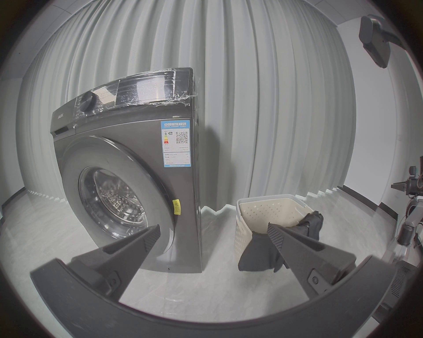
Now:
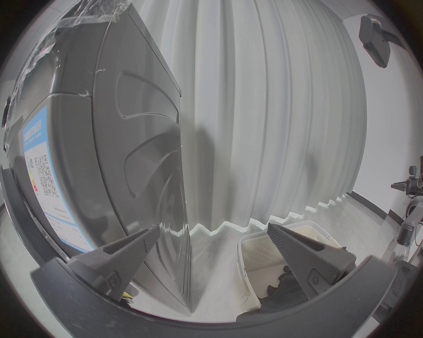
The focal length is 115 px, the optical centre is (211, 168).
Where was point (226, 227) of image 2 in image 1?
[227, 209]
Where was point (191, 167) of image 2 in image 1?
[202, 158]
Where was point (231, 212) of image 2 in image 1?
[232, 195]
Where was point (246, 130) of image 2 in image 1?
[242, 131]
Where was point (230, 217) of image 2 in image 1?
[231, 199]
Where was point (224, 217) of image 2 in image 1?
[226, 199]
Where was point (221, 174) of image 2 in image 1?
[224, 163]
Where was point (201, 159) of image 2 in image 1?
[209, 152]
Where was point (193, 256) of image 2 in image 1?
[202, 228]
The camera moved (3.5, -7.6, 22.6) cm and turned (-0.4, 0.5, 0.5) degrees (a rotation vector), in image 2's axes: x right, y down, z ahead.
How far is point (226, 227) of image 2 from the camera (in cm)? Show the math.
Same point in image 1: (227, 209)
Lens distortion: too large to triangulate
Estimated depth ≈ 80.9 cm
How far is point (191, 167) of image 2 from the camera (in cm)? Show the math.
Same point in image 1: (202, 158)
Lens distortion: small
With the camera's turn undone = (202, 158) rotated by (0.4, -0.5, -0.5) degrees = (201, 157)
Disparity in x = 201 - 191 = 10 px
Pixels from centre = 201 - 211 = -10 px
Depth = (focal length * move right - pixels from centre * move ahead) / disparity = (115 * 3.5 - (-10) * 22.6) / 10 = (402.5 - (-226)) / 10 = 628.5 / 10 = 62.9 cm
